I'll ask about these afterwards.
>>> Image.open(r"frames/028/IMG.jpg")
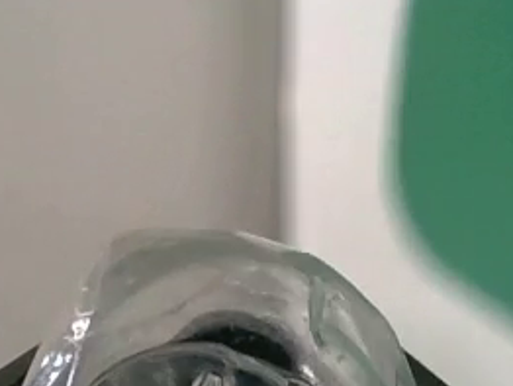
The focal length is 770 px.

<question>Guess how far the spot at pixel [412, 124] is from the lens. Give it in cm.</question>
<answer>29.9 cm</answer>
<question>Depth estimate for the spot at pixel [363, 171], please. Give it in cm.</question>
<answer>72.1 cm</answer>
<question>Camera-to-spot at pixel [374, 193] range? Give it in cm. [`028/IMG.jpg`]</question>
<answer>70.9 cm</answer>
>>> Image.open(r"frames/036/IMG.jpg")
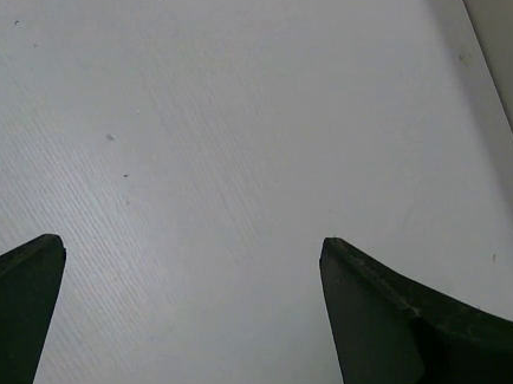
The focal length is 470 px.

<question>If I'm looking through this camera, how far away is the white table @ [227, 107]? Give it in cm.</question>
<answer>37.7 cm</answer>
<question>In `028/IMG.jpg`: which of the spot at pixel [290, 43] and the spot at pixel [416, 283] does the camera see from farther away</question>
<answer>the spot at pixel [290, 43]</answer>
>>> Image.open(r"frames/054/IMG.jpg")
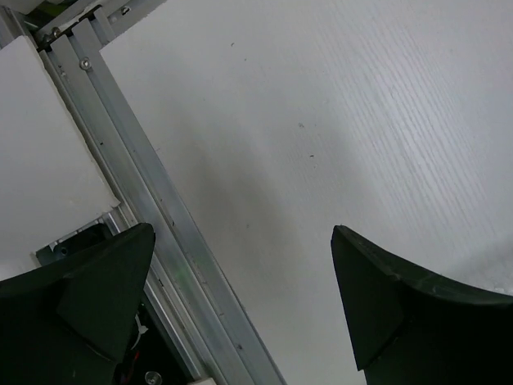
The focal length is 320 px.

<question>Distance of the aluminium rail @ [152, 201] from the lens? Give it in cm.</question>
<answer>32.2 cm</answer>
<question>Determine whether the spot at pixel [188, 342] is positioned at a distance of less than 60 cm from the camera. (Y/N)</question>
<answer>Y</answer>
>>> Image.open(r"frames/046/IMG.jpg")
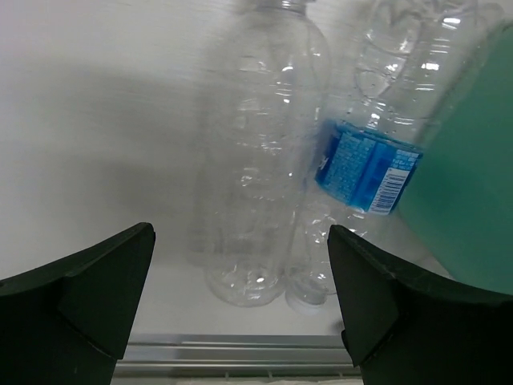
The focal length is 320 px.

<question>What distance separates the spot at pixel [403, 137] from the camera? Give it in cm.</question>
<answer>24.0 cm</answer>
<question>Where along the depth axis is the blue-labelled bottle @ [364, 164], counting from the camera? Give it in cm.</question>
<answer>19.4 cm</answer>
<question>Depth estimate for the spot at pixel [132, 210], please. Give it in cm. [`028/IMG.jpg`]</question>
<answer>81.1 cm</answer>
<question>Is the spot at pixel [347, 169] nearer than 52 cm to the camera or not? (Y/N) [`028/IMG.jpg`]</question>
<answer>N</answer>
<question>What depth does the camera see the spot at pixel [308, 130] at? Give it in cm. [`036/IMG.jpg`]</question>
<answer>43.3 cm</answer>
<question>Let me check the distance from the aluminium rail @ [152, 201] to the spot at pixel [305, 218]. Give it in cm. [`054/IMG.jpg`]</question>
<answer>15.3 cm</answer>
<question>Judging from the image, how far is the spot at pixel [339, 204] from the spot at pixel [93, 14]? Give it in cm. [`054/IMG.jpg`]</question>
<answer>30.2 cm</answer>
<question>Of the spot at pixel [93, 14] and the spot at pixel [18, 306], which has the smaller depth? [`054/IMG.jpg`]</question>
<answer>the spot at pixel [18, 306]</answer>
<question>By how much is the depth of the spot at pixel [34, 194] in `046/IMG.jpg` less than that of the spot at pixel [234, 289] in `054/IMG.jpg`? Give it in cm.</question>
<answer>10.3 cm</answer>
